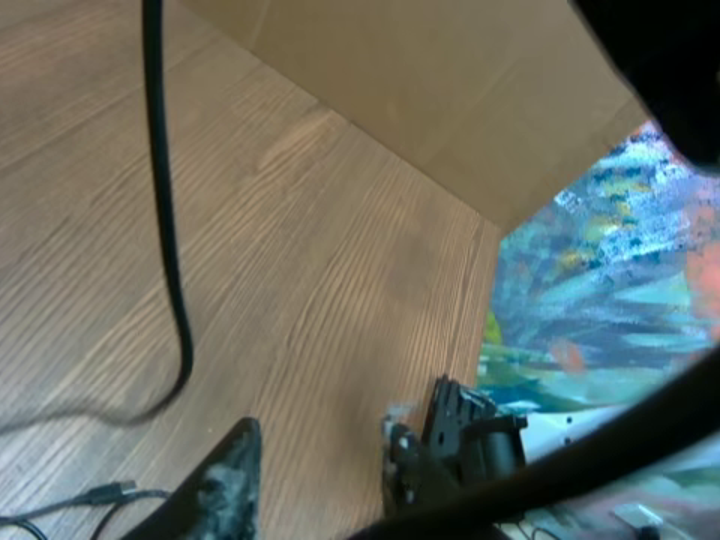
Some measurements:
is the camera less than 200 centimeters away from the cardboard wall near 449,90
(yes/no)
yes
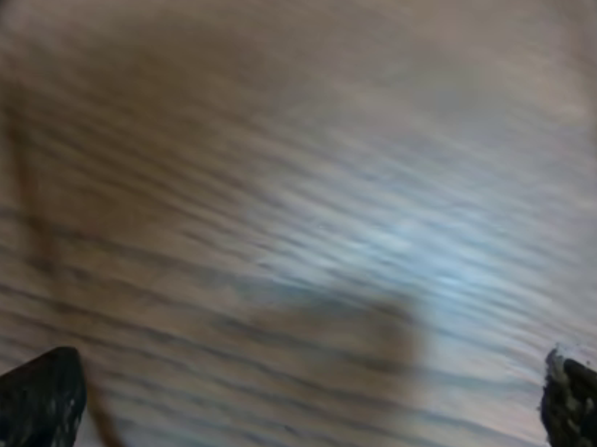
is the camera less than 20 centimeters away from the point at 535,90
(yes/no)
yes
